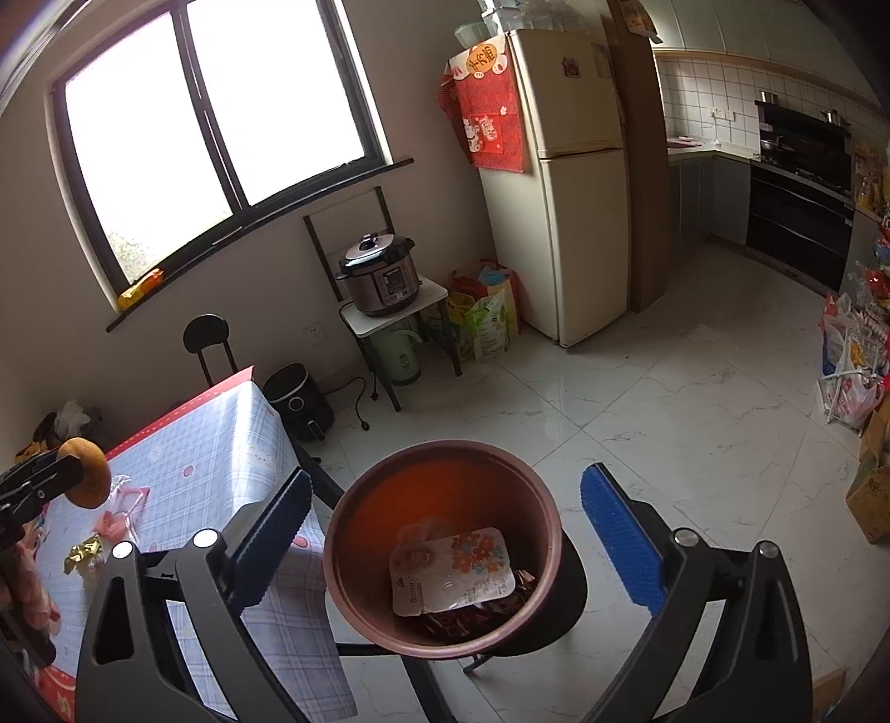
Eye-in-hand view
Prompt: Is the pressure cooker at [378, 272]'s width bigger than 620 mm? True or false?
Response: false

Prompt: Which is the far one, the brown round trash bin at [474, 485] or the fridge at [560, 224]?
Response: the fridge

Prompt: Please report the distance between the lens and the pressure cooker at [378, 272]. Use millimetres.
Response: 1129 mm

